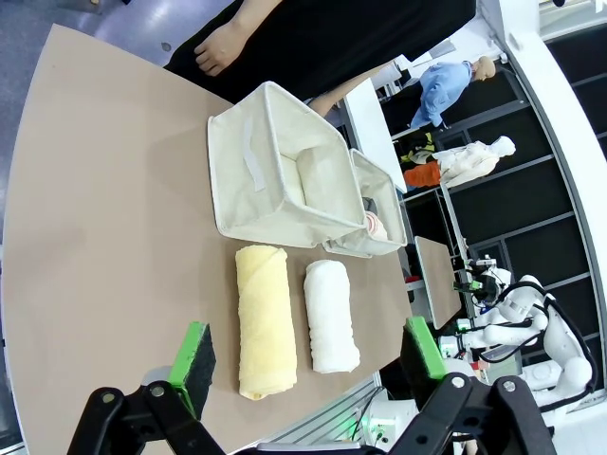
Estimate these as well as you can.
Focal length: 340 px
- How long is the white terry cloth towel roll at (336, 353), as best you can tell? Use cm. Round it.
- Somewhere around 20 centimeters.
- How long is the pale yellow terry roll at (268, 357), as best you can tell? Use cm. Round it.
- Somewhere around 21 centimeters.
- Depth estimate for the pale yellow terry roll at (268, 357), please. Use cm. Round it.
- About 43 centimeters.
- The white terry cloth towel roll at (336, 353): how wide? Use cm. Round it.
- About 8 centimeters across.
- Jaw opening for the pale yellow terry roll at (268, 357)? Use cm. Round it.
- About 7 centimeters.
